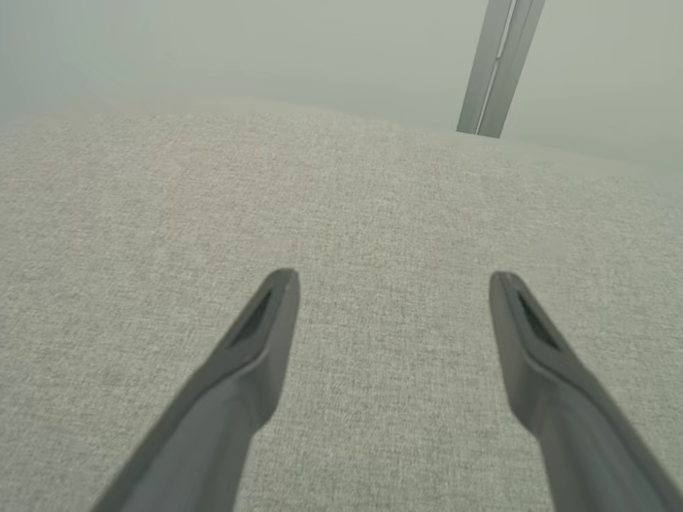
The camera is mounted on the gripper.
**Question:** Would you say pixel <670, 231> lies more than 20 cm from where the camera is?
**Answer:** Yep

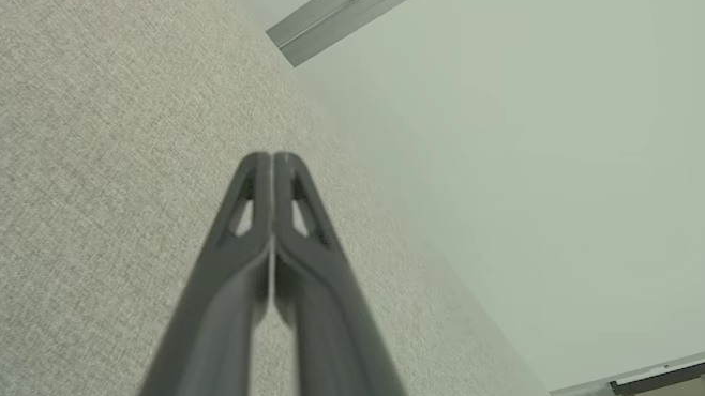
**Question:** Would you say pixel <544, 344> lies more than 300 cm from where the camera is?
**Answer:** Nope

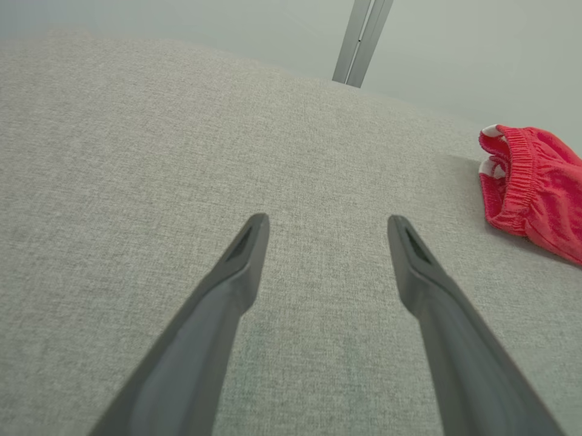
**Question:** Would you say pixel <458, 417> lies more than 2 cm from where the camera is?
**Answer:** Yep

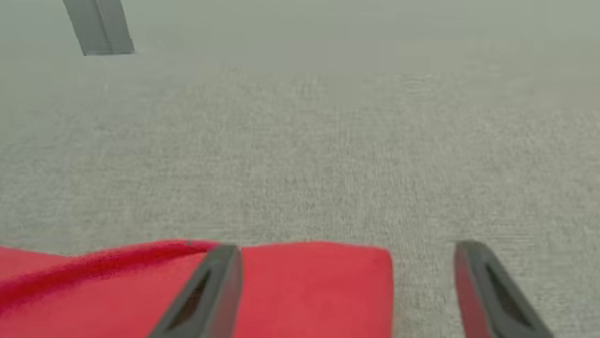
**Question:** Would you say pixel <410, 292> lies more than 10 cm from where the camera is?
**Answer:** Yep

